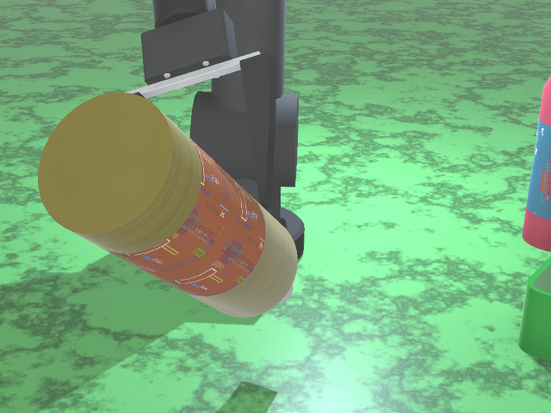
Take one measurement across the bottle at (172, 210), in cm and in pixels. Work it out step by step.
Real size: about 8.4 cm
Opposite edges: (126, 261), (216, 164)
Apparent size = sqrt((216 - 126)^2 + (261 - 164)^2) = 132 px
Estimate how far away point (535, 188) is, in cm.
97.1
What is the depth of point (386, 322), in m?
0.826
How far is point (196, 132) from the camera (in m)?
0.870
